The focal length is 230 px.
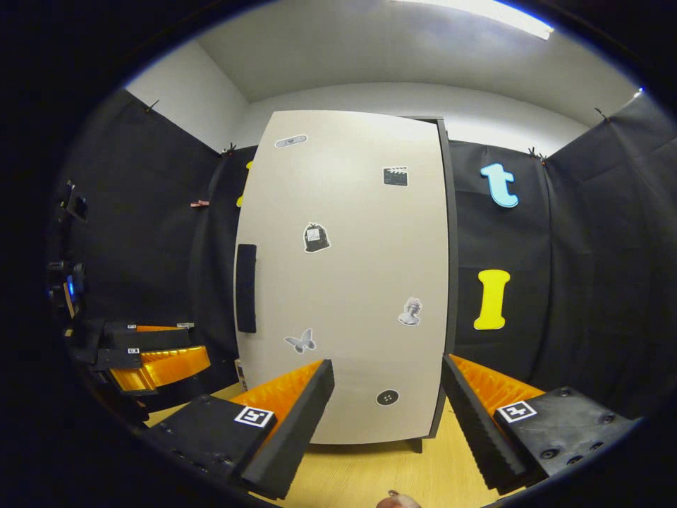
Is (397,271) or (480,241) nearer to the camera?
(397,271)

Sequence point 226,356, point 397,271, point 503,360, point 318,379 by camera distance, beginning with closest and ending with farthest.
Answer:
point 318,379, point 397,271, point 503,360, point 226,356

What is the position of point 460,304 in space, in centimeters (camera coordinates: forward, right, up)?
(79.1, 48.4, -23.3)

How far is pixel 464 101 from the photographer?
1.017 metres

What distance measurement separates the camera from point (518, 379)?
2.030 ft

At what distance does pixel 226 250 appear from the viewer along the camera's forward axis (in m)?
0.949

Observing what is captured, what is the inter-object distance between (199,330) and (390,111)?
65.99 inches

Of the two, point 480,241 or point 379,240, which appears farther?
point 480,241

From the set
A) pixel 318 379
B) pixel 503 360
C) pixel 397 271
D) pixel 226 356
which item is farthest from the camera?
pixel 226 356

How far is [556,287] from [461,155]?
858 mm

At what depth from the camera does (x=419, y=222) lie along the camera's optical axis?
350 millimetres

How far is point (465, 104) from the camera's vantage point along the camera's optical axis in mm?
1008

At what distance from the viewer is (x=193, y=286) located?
36.71 inches

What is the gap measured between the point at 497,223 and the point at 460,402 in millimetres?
985

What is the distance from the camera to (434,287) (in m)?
0.336

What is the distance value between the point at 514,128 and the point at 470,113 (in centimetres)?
31.0

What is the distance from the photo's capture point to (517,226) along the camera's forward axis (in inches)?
30.23

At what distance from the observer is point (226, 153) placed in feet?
3.754

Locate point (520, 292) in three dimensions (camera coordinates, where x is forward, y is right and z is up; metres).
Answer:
(0.711, 0.755, -0.185)

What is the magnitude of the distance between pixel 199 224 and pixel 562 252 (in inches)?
68.55

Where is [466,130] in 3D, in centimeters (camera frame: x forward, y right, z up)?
(95.9, 68.7, 82.2)

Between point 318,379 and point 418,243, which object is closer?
point 318,379

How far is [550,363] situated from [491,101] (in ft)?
6.187
